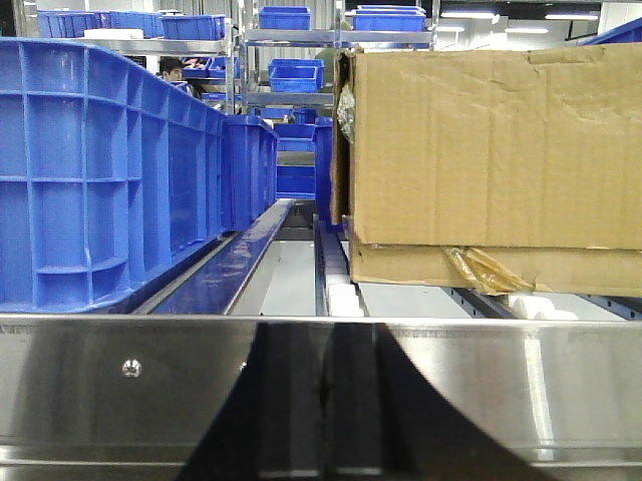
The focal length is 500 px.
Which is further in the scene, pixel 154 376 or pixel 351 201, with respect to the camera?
pixel 351 201

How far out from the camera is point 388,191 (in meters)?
0.40

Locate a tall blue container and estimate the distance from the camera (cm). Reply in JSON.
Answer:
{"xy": [100, 170], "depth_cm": 31.2}

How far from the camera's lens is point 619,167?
385mm

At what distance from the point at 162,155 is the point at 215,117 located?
0.20 m

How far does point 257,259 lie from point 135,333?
0.27m

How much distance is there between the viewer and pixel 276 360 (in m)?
0.09

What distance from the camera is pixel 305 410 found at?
3.17 inches

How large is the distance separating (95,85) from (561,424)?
31.6 cm

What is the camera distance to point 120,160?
328 millimetres

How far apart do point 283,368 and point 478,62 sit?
35.6cm

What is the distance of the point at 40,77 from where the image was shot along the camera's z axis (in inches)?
11.02

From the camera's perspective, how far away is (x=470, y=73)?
389 mm

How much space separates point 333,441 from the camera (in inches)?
2.94

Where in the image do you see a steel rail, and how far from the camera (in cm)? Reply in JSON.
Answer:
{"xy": [121, 380], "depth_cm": 24.3}

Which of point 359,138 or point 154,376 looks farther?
point 359,138

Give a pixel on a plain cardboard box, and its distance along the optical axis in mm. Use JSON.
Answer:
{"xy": [491, 150], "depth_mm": 392}

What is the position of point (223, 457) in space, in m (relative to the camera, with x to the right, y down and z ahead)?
(-0.014, 0.032, 0.070)

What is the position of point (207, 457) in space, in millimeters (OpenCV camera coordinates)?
(-17, 33, 70)

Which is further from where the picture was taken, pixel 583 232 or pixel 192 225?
pixel 192 225
